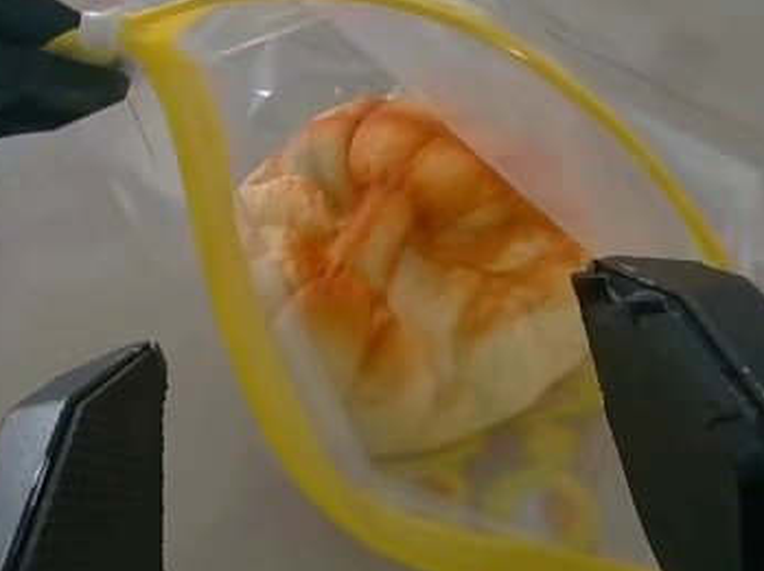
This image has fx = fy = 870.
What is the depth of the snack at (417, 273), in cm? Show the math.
True size ≈ 8.1 cm
Edges: (305, 125), (521, 409)
Size in the image = sqrt((521 - 305)^2 + (409 - 125)^2) = 357 px
Distance = focal length * true size / size in the image = 870 * 8.1 / 357 = 19.7 cm
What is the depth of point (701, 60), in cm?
27.2
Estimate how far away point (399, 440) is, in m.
0.169
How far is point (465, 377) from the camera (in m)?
0.176
